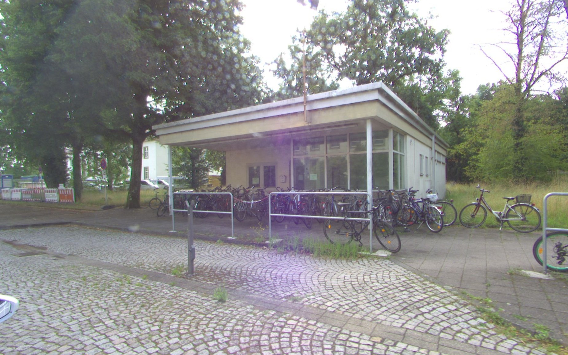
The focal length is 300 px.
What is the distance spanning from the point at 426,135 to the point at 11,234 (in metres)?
17.4

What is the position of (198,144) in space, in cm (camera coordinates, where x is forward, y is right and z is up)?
(1287, -363, 134)

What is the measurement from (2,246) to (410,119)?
1364cm

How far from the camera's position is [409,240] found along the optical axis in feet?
22.8

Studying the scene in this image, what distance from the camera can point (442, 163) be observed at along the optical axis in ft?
67.2

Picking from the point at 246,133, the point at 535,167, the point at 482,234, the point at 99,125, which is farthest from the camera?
the point at 535,167

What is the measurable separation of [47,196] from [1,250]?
2058 cm

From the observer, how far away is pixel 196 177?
4410cm

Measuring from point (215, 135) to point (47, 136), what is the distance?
2106 cm

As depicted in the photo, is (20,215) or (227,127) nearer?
(227,127)

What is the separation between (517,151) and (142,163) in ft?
84.1

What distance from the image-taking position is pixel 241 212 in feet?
35.6

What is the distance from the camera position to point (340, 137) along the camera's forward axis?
11.4 metres

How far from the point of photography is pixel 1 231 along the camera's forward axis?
11.1 metres

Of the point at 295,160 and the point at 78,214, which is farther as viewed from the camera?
the point at 78,214

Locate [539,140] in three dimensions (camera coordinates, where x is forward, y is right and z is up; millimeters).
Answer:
(21701, 18396, 2545)

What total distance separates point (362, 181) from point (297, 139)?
15.5ft

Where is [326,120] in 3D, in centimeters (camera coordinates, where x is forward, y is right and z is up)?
(883, 124, 161)

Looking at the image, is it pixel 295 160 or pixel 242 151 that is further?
pixel 242 151

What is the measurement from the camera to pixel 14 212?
56.2 ft

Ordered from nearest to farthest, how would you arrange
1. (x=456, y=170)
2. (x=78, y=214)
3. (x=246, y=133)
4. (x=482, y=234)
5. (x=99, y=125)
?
(x=482, y=234) < (x=246, y=133) < (x=78, y=214) < (x=99, y=125) < (x=456, y=170)

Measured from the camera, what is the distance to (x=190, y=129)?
12.1 metres

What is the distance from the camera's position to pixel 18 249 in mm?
8210
